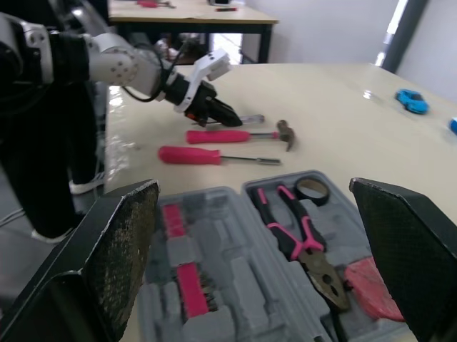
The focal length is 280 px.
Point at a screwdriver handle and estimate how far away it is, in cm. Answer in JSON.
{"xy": [194, 137], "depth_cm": 43.3}
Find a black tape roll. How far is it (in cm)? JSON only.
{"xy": [308, 188], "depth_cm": 35.3}
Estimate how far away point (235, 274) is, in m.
0.249
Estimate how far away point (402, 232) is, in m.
0.072
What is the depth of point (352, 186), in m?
0.104
